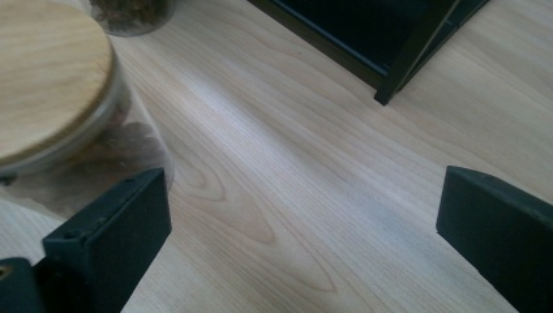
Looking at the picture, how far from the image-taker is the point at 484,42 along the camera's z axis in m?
0.24

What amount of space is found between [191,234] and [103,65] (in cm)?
9.4

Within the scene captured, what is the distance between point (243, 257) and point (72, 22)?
0.405ft

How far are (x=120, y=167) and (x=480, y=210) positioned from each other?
12.1 centimetres

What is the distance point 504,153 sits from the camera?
0.19m

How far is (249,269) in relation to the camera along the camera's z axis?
5.73 inches

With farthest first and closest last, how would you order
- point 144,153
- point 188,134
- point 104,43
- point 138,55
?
point 138,55 > point 188,134 > point 144,153 > point 104,43

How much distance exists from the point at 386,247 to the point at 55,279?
0.15 m

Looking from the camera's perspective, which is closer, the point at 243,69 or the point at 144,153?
the point at 144,153

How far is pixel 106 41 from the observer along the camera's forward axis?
0.10 meters

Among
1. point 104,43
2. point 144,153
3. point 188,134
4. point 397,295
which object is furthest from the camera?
point 188,134

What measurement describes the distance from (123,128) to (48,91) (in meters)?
0.03

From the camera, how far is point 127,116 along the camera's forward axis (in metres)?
0.10

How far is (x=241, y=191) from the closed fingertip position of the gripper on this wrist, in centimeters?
6.1

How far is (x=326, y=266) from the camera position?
0.15 meters

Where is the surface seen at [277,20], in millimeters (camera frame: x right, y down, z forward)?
(1, -111, 231)

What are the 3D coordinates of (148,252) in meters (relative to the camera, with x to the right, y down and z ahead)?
(-0.033, 0.025, 0.073)

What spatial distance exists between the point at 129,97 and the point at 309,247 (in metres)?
0.11

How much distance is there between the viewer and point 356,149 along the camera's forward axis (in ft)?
0.60

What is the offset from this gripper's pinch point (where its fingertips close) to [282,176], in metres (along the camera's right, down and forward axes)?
(-0.005, 0.006, 0.058)

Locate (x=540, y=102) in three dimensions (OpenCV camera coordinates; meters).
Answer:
(0.200, -0.041, 0.213)

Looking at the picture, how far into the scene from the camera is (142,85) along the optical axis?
192mm

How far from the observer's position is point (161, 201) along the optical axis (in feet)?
0.26

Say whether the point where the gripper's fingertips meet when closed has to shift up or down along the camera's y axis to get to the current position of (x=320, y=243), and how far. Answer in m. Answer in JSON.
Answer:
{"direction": "down", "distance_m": 0.041}

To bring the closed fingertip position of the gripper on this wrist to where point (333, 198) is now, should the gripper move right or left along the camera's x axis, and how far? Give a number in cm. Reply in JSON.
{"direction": "right", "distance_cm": 2.5}

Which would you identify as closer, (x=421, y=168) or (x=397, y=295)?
(x=397, y=295)

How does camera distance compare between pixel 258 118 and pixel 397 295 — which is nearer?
pixel 397 295
